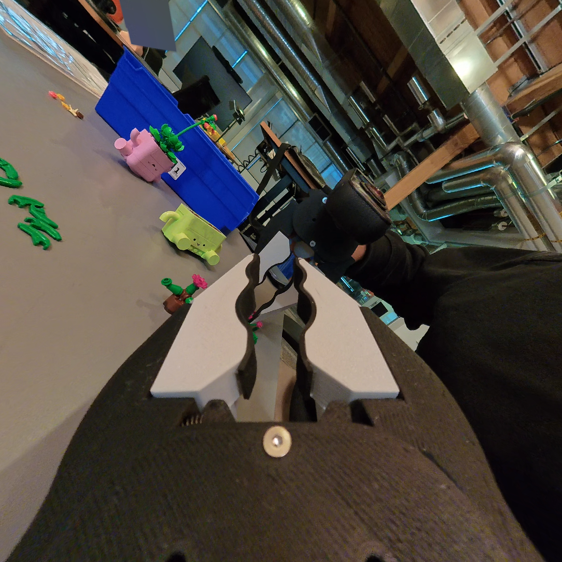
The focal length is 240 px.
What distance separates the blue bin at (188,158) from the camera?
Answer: roughly 15.7 in
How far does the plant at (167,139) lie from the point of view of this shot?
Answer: roughly 12.7 in
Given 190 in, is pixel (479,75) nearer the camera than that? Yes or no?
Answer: yes
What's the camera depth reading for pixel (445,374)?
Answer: roughly 10.2 in
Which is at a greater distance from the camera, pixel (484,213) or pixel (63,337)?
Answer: pixel (484,213)
